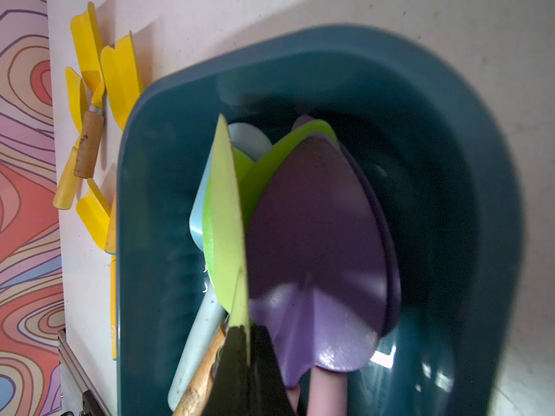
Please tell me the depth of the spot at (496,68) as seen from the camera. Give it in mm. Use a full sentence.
The depth of the spot at (496,68) is 95 mm.
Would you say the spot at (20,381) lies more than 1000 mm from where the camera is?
no
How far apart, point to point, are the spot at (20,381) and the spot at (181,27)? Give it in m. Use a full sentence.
The distance separating the spot at (20,381) and the spot at (181,27) is roughly 0.753 m.
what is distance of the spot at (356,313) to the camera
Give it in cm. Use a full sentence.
The distance from the camera to the spot at (356,313) is 9.9 cm.
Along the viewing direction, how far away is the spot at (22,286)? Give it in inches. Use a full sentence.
The spot at (22,286) lies at roughly 17.7 in from the camera.
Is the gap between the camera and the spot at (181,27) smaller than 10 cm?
no
